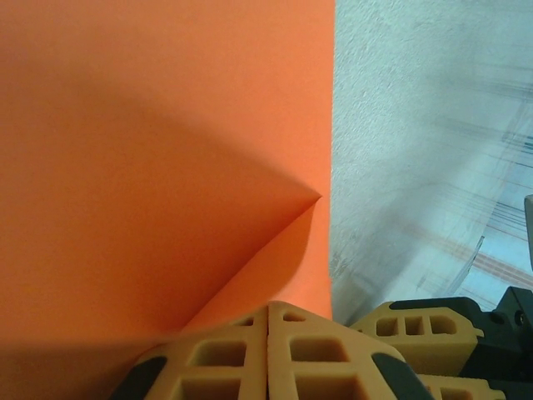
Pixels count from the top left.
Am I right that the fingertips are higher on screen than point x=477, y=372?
yes
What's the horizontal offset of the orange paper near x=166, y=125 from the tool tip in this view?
left by 1.6 cm
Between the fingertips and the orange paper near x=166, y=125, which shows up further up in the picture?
the orange paper near x=166, y=125
